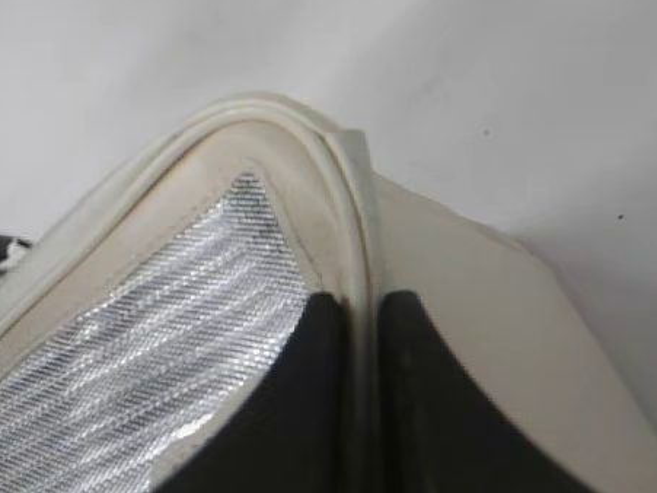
**Question:** How far does the camera sit from the spot at pixel (500, 118)?
**Answer:** Approx. 265 mm

**Question:** Which of the spot at pixel (564, 204) and the spot at pixel (363, 29) is at the greater distance from the camera?
**Answer:** The spot at pixel (363, 29)

**Question:** Is the gap between the camera and the spot at pixel (267, 487) smaller than 170 mm?
**Answer:** Yep

**Question:** How far does the spot at pixel (443, 379) lie from the point of view of this shot?
**Answer:** Approx. 89 mm

**Question:** Distance of the spot at pixel (363, 29) relative to the spot at pixel (325, 467)?
**Answer:** Approx. 266 mm

